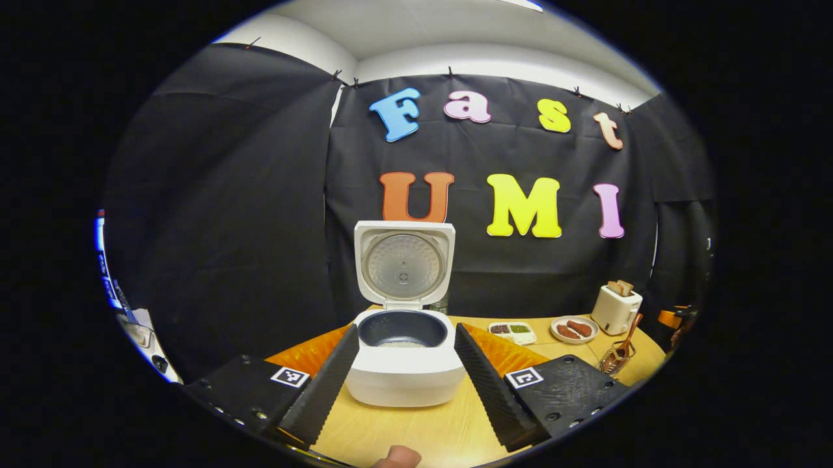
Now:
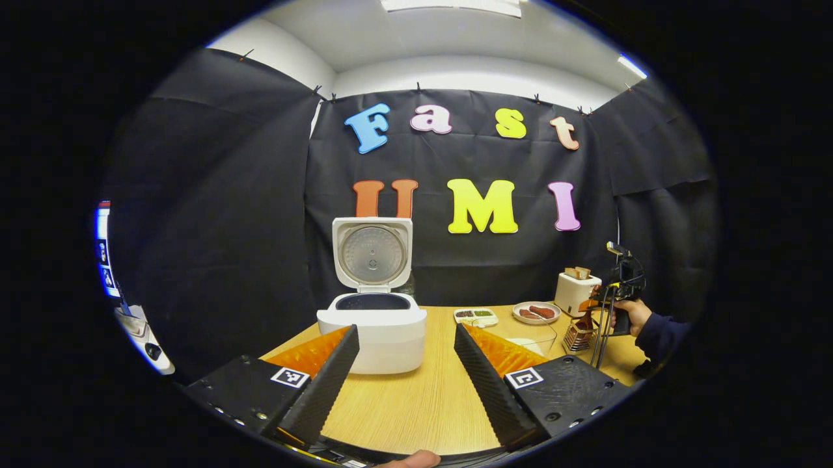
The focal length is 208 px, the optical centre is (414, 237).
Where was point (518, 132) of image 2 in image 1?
[563, 125]
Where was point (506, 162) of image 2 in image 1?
[551, 158]
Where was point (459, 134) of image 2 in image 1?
[499, 124]
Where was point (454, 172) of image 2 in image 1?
[495, 166]
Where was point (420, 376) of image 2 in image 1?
[449, 407]
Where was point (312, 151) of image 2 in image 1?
[333, 139]
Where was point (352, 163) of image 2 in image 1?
[379, 152]
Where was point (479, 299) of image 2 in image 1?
[516, 312]
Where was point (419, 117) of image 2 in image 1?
[454, 103]
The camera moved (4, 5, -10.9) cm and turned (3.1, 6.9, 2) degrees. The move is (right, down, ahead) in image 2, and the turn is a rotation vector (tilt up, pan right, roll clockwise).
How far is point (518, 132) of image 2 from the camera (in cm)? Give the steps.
Match in image 1: (563, 125)
Lens distortion: too large to triangulate
Depth: about 89.2 cm
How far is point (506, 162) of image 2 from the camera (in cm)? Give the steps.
Match in image 1: (551, 158)
Lens distortion: too large to triangulate
Depth: about 90.9 cm
